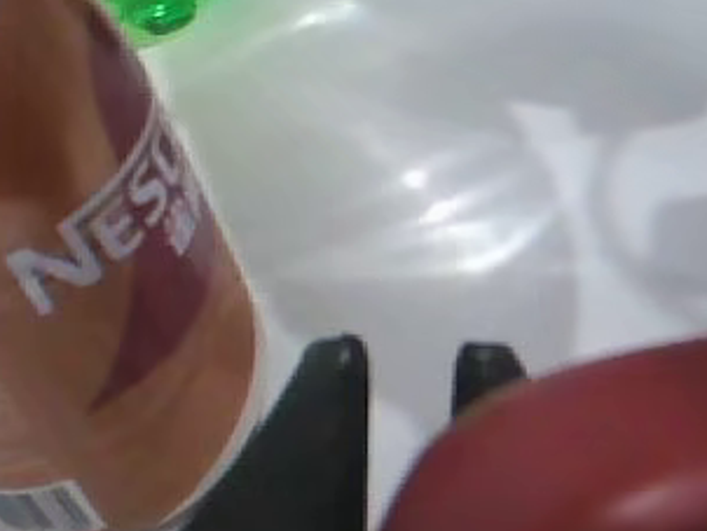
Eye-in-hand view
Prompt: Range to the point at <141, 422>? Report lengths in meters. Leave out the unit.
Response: 0.171

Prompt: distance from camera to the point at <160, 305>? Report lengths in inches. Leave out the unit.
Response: 6.5

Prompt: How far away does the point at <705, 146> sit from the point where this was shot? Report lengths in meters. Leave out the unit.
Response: 0.215

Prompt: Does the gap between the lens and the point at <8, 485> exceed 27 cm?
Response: nope

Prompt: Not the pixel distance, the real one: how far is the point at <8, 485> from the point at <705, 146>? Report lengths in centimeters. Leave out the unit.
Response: 13.4

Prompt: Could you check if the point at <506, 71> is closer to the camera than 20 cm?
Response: nope

